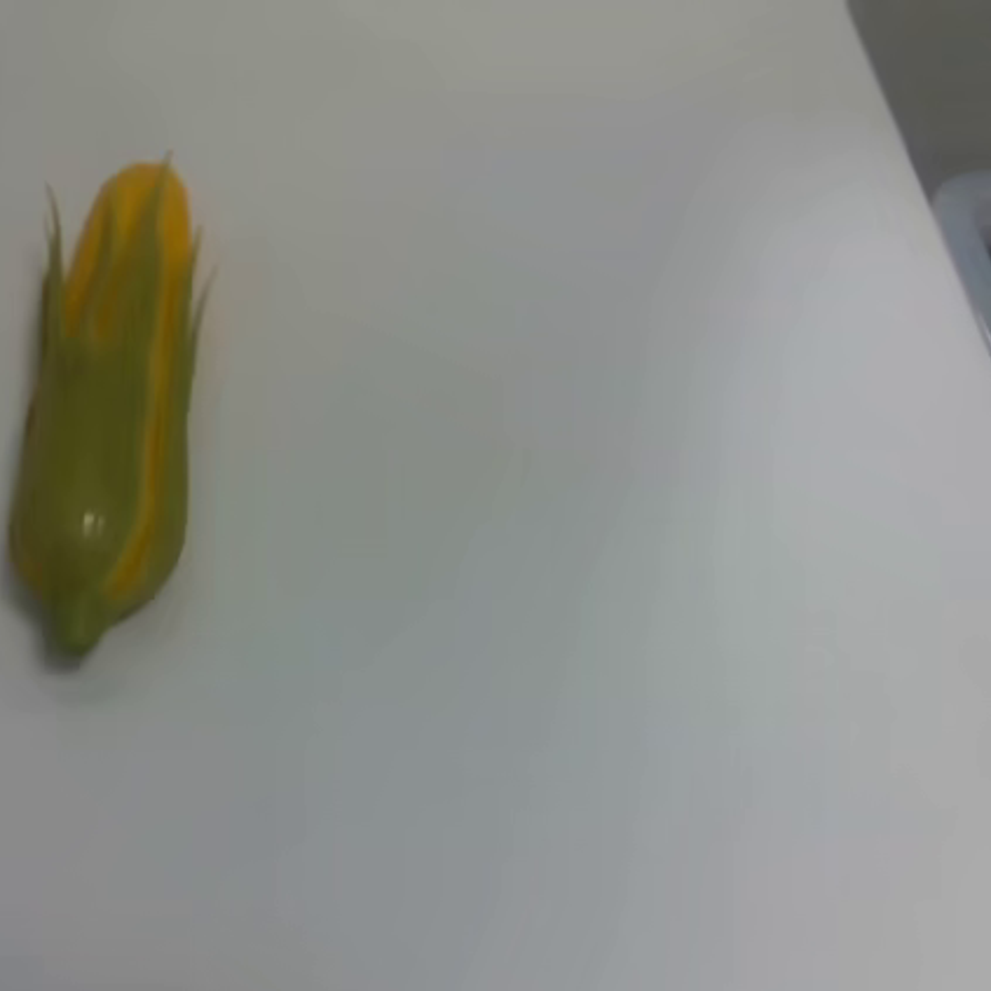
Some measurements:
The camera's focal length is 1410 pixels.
the corn cob camera distance = 41.4 cm
the corn cob measured width = 4.7 cm
